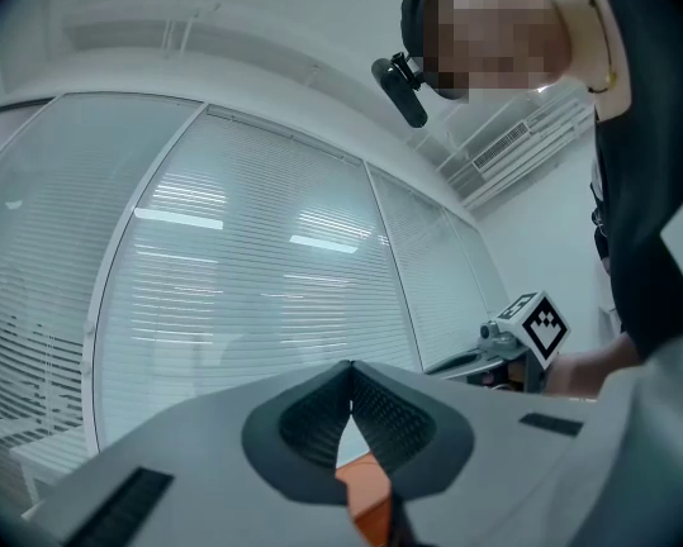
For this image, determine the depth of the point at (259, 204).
I'd say 26.7 in.

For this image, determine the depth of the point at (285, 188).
I'd say 30.8 in.

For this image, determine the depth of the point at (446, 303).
I'd say 42.4 in.

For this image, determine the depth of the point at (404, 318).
I'd say 32.9 in.

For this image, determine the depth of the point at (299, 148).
I'd say 37.8 in.

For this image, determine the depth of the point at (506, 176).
I'd say 70.8 in.

